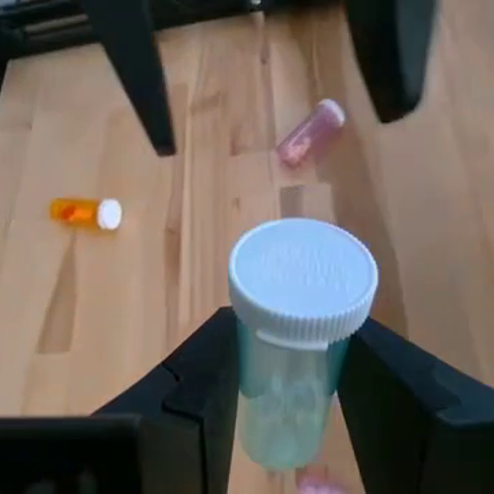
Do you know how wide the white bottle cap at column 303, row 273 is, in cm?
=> 2.7 centimetres.
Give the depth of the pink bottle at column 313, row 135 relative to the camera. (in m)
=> 0.396 metres.
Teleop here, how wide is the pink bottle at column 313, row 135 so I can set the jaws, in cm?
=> 3.0 centimetres.
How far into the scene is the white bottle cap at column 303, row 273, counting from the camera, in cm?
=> 8.3 centimetres.
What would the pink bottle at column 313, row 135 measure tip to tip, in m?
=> 0.066 metres.
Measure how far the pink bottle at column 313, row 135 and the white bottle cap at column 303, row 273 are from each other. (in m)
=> 0.333 metres.
